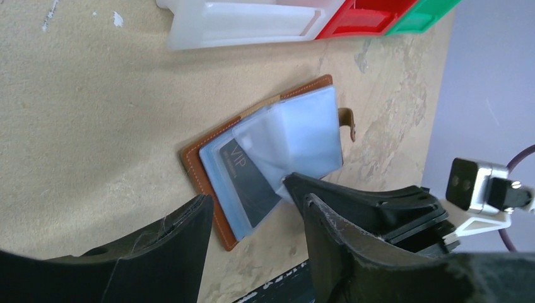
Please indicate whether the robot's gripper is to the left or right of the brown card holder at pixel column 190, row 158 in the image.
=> right
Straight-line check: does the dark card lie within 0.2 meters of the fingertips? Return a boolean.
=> true
